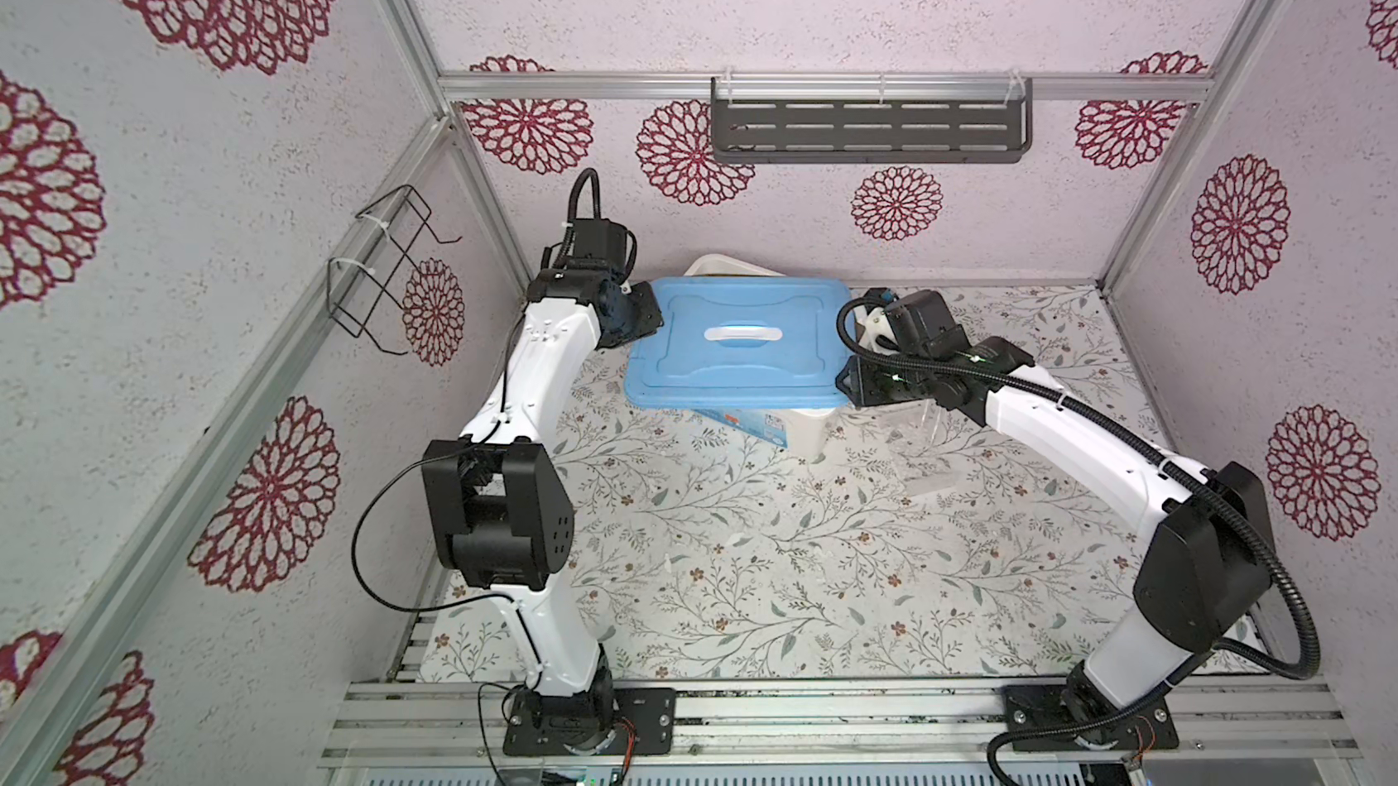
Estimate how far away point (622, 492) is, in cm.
95.2
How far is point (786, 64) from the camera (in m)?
0.94
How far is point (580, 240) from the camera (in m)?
0.71
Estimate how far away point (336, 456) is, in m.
0.77
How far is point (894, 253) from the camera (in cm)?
124.8
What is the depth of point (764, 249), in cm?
123.1
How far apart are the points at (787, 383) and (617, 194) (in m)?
0.52
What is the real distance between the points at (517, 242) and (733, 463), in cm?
62.3
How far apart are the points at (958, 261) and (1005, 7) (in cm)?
49.4
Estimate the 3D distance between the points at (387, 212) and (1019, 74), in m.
0.92
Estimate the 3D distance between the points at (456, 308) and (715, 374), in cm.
49.7
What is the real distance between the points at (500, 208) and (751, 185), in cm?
46.0
